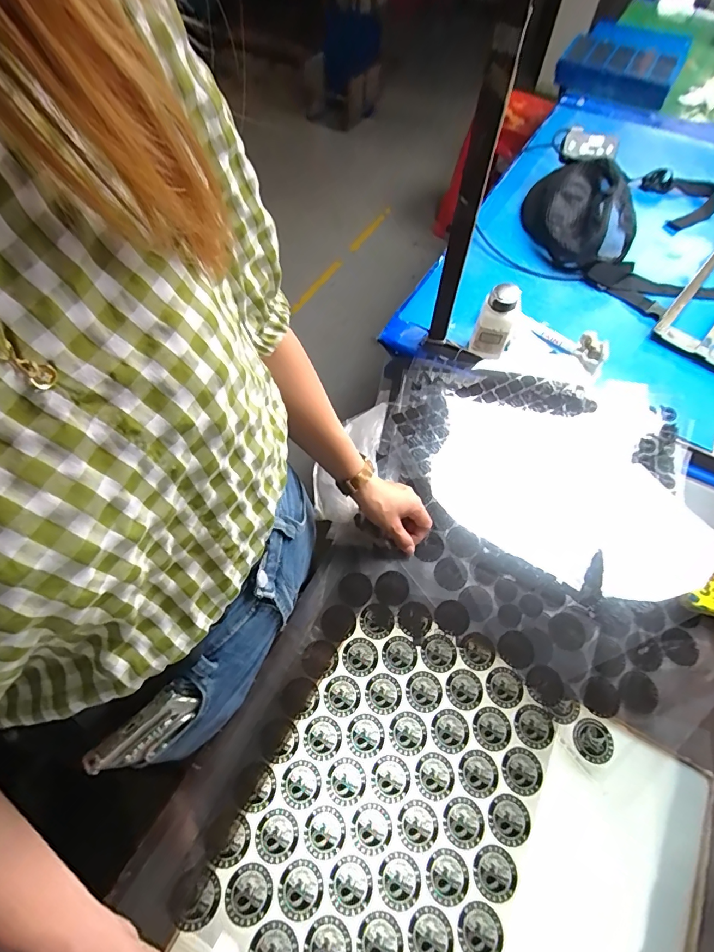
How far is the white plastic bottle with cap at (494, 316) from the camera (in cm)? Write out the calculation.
Opposite edges: (510, 283), (482, 358)
Physical size ≈ 12.0 cm
Size in pixels = sqrt((510 - 482)^2 + (358 - 283)^2) = 80 px
Focal length ≈ 430 px
Depth = focal length * physical size / size in pixels = 430 * 12.0 / 80 = 64.5 cm
